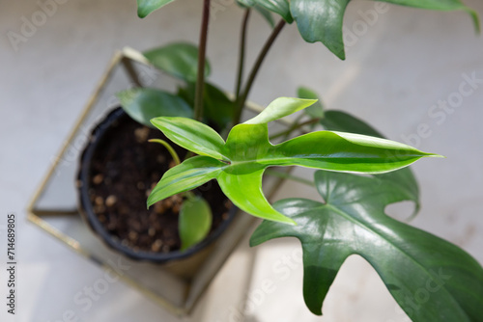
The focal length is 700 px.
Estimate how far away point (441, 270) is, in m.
0.480
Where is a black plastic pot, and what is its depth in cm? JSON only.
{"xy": [100, 228], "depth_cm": 61.3}
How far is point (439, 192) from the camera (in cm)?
73.7
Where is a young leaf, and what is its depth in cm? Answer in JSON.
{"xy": [287, 153], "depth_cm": 43.2}
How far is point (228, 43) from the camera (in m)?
0.784
